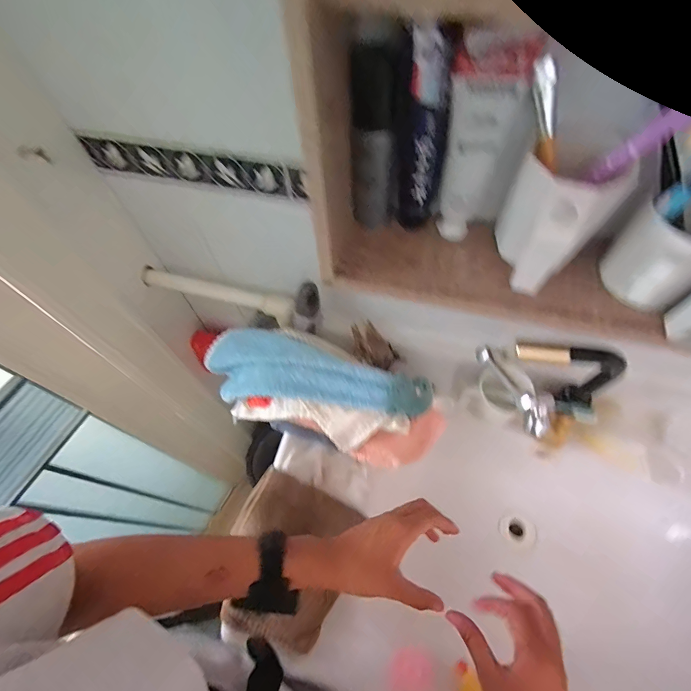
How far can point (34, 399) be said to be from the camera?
1.656ft

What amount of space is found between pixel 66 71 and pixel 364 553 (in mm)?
610

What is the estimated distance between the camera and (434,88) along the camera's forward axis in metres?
0.27

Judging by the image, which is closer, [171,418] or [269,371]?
[269,371]

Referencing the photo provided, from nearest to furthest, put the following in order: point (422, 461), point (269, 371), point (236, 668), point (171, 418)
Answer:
1. point (236, 668)
2. point (269, 371)
3. point (422, 461)
4. point (171, 418)

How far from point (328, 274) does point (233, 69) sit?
0.43m

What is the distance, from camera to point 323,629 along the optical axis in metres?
0.46

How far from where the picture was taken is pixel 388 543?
0.37m

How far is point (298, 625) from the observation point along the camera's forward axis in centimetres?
45.8

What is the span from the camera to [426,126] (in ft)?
0.97

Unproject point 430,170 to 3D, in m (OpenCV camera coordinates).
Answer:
(0.075, -0.153, 0.327)

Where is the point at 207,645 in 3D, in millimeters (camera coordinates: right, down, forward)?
(-136, 296, 369)

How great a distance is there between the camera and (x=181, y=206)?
620mm

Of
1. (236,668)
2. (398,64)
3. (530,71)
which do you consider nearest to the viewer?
(530,71)

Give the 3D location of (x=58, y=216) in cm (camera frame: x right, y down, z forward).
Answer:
(-37.9, -17.0, 49.4)

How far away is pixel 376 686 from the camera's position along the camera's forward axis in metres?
0.45

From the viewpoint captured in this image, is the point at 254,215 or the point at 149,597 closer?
the point at 149,597

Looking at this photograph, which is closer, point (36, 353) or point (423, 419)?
point (423, 419)

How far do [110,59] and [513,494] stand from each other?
2.715 feet

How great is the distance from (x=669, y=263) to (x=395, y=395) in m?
0.32

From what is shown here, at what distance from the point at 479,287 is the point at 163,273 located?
0.49 meters

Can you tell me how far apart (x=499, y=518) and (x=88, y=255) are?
0.79m

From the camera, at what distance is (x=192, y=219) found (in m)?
0.65
